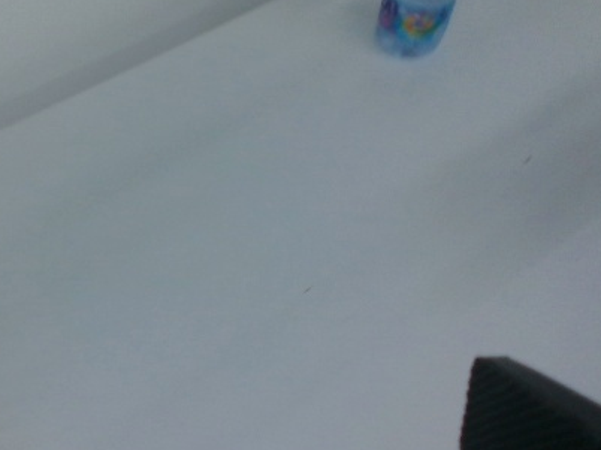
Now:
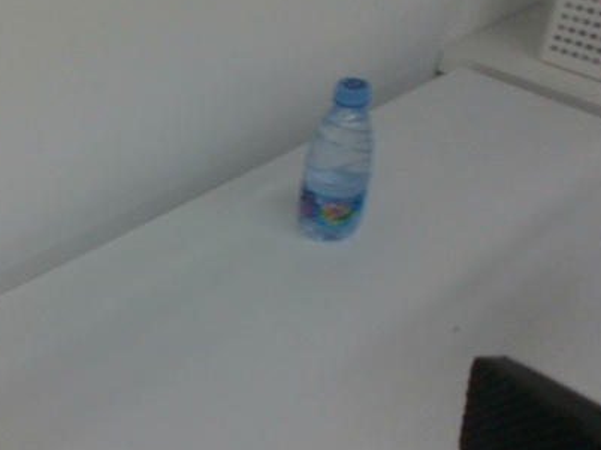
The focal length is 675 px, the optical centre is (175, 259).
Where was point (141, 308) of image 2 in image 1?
[202, 118]
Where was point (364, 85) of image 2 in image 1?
out of view
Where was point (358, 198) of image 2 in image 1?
[444, 9]
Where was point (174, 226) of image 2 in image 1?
[241, 32]
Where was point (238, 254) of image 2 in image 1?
[307, 67]
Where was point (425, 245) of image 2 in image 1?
[509, 69]
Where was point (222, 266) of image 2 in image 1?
[288, 79]
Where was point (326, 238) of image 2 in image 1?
[404, 54]
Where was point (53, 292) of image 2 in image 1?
[113, 95]
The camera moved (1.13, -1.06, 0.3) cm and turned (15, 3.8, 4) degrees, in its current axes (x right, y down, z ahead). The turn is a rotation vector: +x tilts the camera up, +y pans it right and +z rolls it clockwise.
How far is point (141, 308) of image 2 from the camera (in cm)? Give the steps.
In image 1: (202, 118)
Lens distortion: small
Without the rotation = (202, 118) rotated by (-15, -3.8, -4) degrees = (153, 297)
Parallax in x = 153 - 141 = 12 px
Pixels from centre = 153 - 175 = -22 px
Depth = (focal length · move right - pixels from centre · move ahead) / parallax = (675 · 1.13 - (-22) · 0.3) / 12 = (762.75 - (-6.6)) / 12 = 769.35 / 12 = 64.1 cm
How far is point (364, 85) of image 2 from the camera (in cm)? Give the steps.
In image 1: out of view, so can't triangulate
Depth by eye ≈ 61.9 cm
